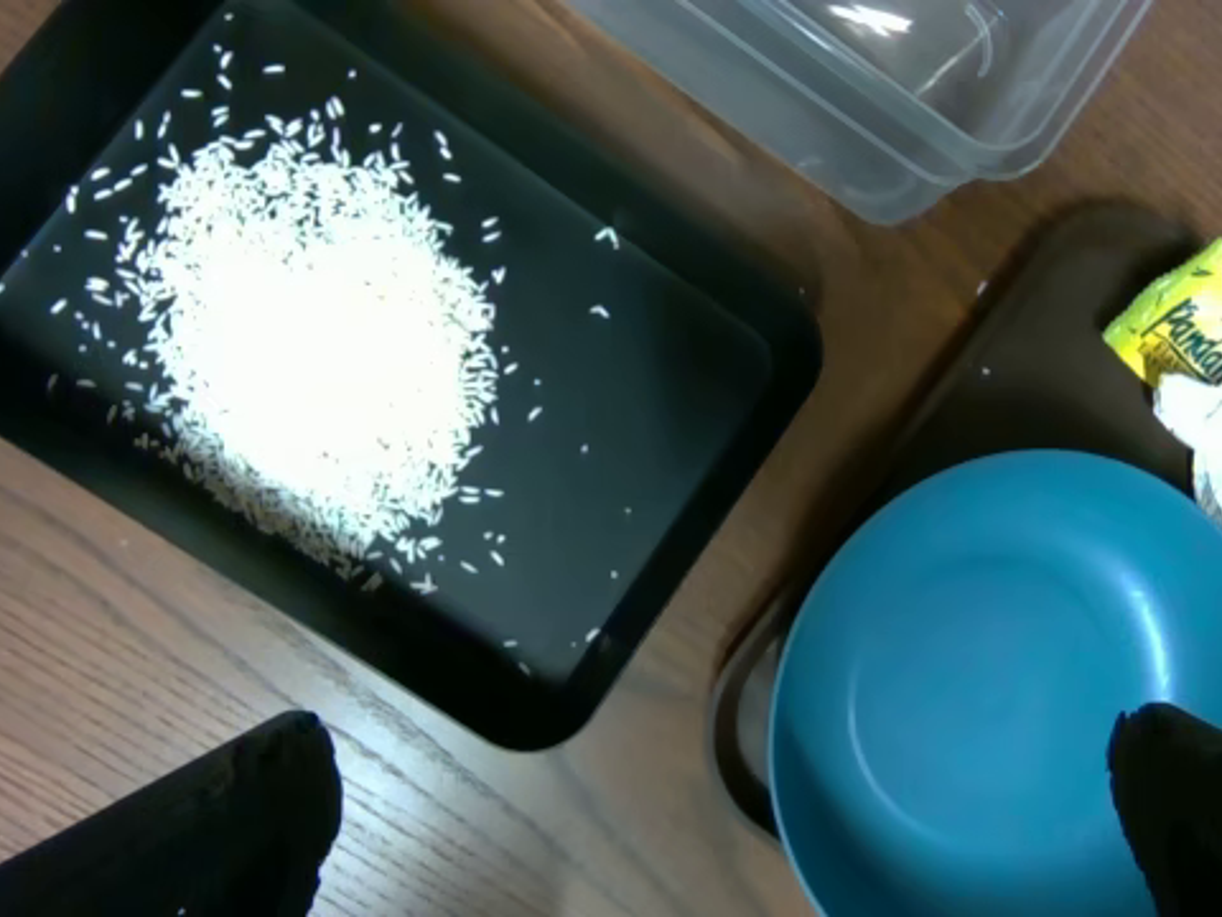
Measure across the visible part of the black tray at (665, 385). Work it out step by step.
True size ≈ 20.7 cm
Edge pixels: (194, 553), (491, 74)
Size in the image = √((491 − 194)² + (553 − 74)²) = 564 px
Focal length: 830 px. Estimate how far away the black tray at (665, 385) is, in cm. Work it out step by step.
Depth = focal length × true size / size in the image = 830 × 20.7 / 564 = 30.5 cm
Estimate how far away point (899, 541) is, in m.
0.317
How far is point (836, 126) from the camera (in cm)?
28.4
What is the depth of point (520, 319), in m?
0.317
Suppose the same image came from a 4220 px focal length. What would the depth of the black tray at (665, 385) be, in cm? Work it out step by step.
Depth = focal length × true size / size in the image = 4220 × 20.7 / 564 = 154.9 cm
